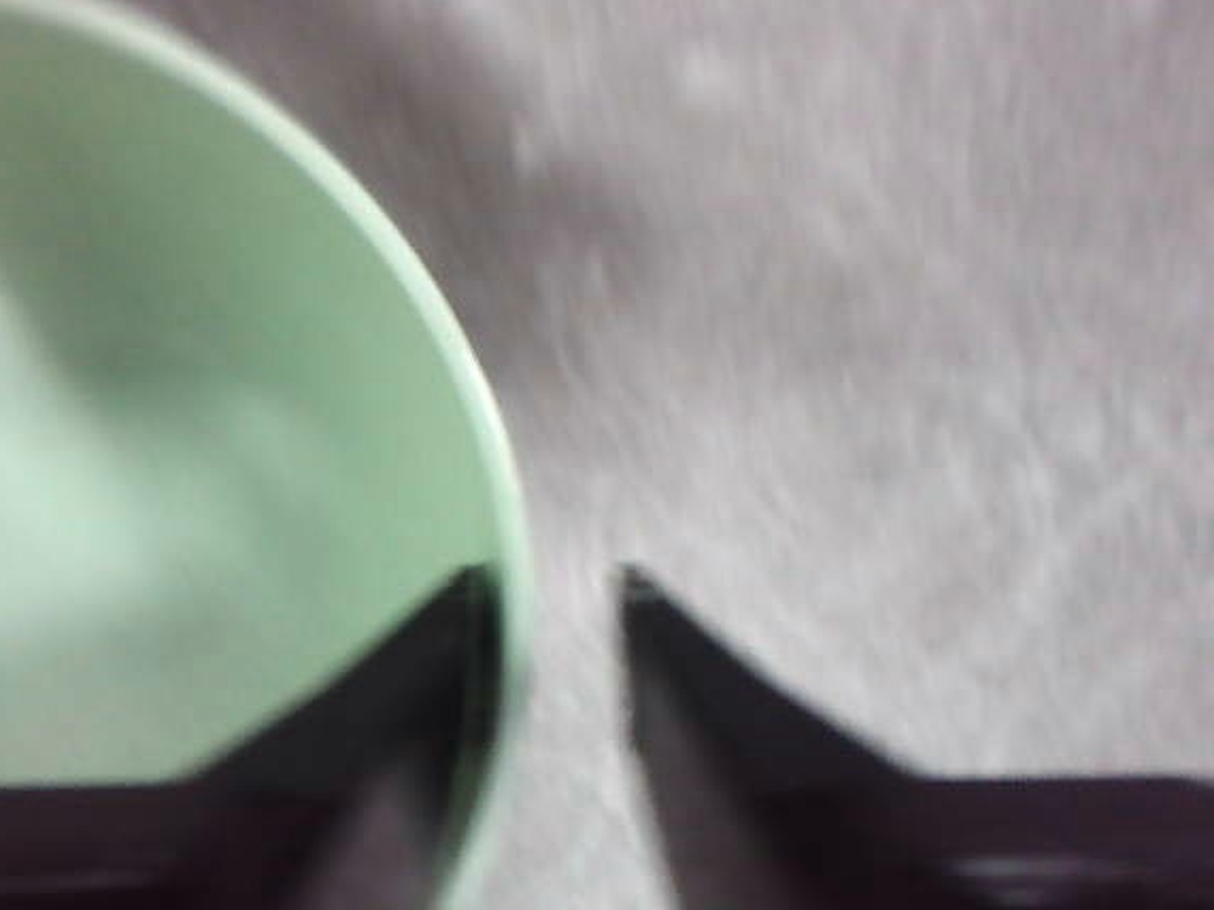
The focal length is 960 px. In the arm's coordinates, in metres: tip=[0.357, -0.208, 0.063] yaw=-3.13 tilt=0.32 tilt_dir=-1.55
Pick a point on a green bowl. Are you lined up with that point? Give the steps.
Green bowl: pixel (181, 441)
Where the gripper would land: (551, 524)
Gap right in the picture ≈ -0.068 m
Gap up in the picture ≈ 0.019 m
Picture right, in the arm's axes = (cos(yaw), sin(yaw)) = (cos(-3.13), sin(-3.13)) = (-1.000, -0.012)
Picture up, in the arm's axes = (-sin(yaw), cos(yaw)) = (0.012, -1.000)
Move = gap right · picture right + gap up · picture up = -0.068 · (-1.000, -0.012) + 0.019 · (0.012, -1.000) = (0.068, -0.018) m
Goal = tip + move = (0.357, -0.208) + (0.068, -0.018) = (0.425, -0.226) m
Length of the move = √(0.068² + (-0.018)²) = 0.070 m
Lined up (within 0.02 m)? 0.070 ≥ 0.02, so no
